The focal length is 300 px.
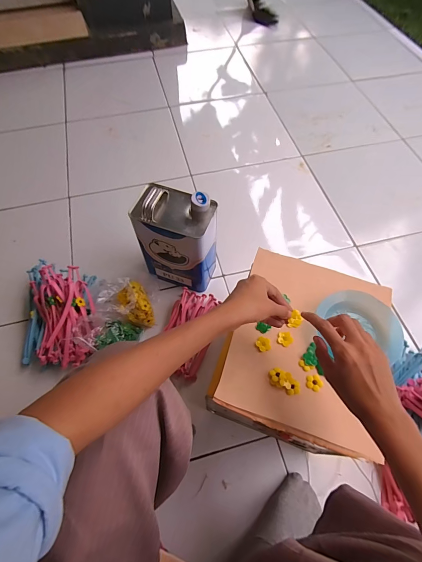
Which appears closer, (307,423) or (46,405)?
(46,405)

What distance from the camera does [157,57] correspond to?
4.158ft

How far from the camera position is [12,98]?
1.111m

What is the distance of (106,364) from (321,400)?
31.1 cm

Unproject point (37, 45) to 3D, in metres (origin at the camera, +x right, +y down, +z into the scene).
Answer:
(-0.685, -0.928, 1.169)

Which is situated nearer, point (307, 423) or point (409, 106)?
point (307, 423)

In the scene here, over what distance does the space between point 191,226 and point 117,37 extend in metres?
1.184

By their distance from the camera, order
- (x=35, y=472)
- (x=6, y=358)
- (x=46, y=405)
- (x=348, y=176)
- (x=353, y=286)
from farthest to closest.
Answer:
1. (x=348, y=176)
2. (x=6, y=358)
3. (x=353, y=286)
4. (x=46, y=405)
5. (x=35, y=472)

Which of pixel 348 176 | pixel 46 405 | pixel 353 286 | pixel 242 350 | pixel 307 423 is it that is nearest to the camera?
pixel 46 405

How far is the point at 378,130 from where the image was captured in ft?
3.548

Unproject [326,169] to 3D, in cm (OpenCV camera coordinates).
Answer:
(43.0, -41.5, 110.3)

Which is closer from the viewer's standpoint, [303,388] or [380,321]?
[303,388]

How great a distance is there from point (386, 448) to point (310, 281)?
11.53 inches

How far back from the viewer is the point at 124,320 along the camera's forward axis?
681mm

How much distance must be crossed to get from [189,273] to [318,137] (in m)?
0.725

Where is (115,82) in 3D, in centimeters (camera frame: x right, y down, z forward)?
(-39.9, -82.8, 123.5)

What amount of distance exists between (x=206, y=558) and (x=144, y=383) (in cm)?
46.6

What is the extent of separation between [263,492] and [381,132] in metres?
1.186

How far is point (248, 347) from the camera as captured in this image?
0.464 m

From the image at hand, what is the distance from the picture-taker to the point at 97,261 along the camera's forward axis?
0.878 m

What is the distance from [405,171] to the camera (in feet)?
3.359

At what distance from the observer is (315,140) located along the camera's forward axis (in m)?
1.041

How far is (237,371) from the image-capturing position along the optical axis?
44.5 centimetres
